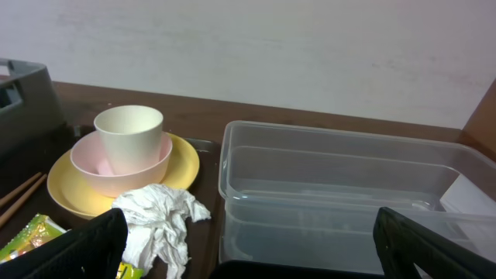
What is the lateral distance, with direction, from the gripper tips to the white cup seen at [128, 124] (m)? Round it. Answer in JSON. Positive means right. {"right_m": -0.15}
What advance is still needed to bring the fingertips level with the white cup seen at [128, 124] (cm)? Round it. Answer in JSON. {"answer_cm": 22}
